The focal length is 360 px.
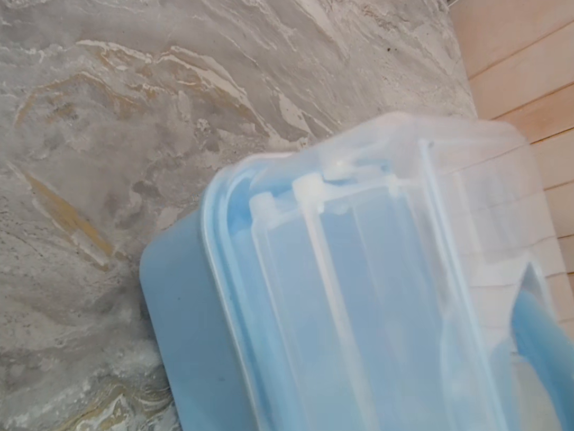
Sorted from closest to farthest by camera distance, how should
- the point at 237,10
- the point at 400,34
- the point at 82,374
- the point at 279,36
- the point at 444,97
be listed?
the point at 82,374
the point at 237,10
the point at 279,36
the point at 400,34
the point at 444,97

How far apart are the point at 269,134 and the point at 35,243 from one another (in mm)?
169

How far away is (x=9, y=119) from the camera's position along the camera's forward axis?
5.66 inches

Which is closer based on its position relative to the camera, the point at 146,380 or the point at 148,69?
the point at 146,380

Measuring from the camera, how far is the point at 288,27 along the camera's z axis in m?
0.315

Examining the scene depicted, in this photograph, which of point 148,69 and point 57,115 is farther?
point 148,69

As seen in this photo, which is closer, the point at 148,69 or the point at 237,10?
the point at 148,69

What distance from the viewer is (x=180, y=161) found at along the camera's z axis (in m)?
0.203

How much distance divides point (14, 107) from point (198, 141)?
3.82 inches

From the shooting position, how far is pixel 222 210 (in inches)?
4.35

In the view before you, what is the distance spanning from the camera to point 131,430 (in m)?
0.142

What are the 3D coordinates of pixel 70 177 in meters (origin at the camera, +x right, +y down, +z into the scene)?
(-0.102, -0.017, 0.155)

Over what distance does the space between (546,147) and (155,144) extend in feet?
2.015

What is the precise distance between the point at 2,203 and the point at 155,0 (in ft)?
0.494

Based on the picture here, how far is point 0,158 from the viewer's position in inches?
5.38

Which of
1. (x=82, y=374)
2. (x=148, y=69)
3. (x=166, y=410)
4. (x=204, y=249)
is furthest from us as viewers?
(x=148, y=69)

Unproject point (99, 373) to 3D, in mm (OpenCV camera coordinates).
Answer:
(-84, 66, 140)

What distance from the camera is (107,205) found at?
0.165 meters

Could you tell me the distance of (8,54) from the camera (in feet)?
0.498

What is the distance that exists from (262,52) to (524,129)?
0.507 meters

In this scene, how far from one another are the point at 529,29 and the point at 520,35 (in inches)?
0.42

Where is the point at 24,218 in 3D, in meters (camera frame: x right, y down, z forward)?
(-0.113, 0.000, 0.136)

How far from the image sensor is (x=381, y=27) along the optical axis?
0.442 meters
